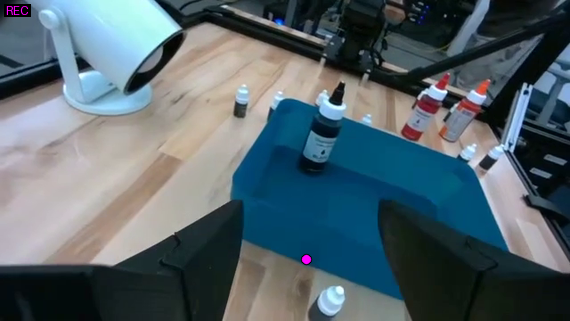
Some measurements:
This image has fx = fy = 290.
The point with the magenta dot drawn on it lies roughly 0.18 m from the fingertips.
